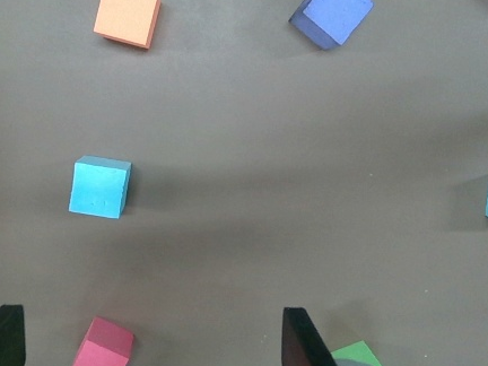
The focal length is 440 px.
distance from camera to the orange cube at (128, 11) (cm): 48.4
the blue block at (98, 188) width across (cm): 6.4
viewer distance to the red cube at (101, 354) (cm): 54.6
